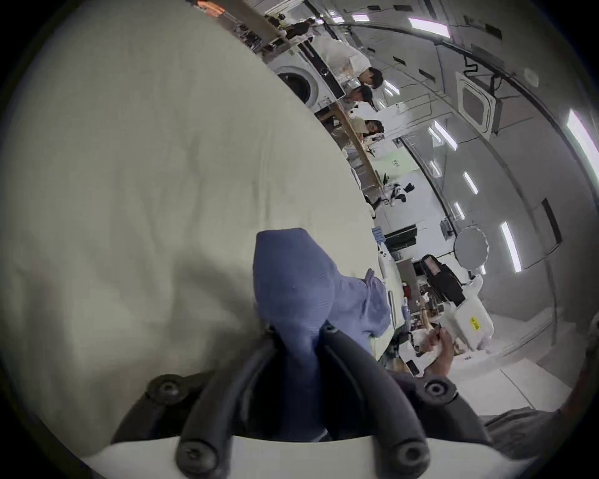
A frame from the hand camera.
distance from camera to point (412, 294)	10.0 feet
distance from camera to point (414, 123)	16.4 feet
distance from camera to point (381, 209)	16.0 feet
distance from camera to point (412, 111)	15.0 feet
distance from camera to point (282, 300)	0.3 feet
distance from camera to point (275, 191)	0.7 feet
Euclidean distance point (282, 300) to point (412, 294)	12.8 feet
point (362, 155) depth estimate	5.8 feet
